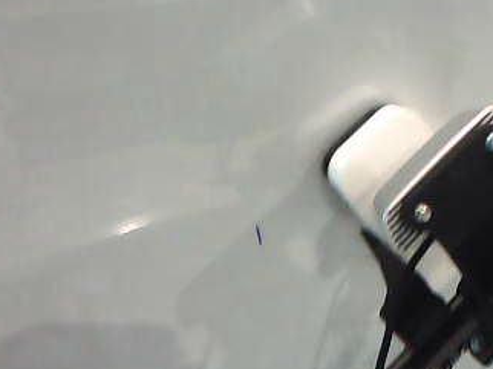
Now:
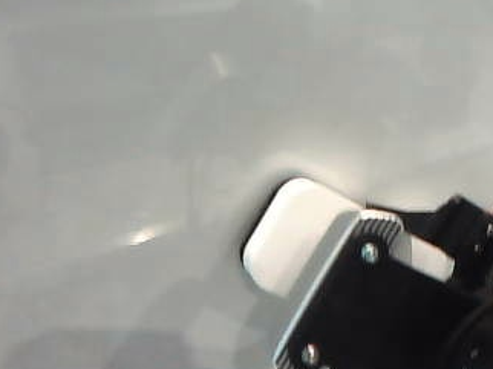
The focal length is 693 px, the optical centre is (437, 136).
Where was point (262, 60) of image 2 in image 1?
[246, 48]
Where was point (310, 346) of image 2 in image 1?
moved
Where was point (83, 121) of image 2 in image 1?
[65, 111]
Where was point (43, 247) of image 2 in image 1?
[26, 238]
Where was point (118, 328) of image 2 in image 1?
[104, 320]
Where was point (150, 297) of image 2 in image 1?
[136, 288]
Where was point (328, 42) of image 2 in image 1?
[312, 30]
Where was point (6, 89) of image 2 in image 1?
out of view
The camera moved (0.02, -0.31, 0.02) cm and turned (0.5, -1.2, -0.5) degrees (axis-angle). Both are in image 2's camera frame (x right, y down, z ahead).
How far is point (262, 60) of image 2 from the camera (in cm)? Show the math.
Same point in image 1: (246, 48)
Lens distortion: small
Without the rotation = (246, 48) rotated by (-0.5, 1.2, 0.5) degrees = (262, 53)
Parallax in y = 53 - 60 = -7 px, too small to triangulate
Estimated depth ≈ 34.0 cm
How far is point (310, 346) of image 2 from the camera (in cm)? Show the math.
Same point in image 1: it moved, so can't triangulate
Estimated depth ≈ 29.1 cm
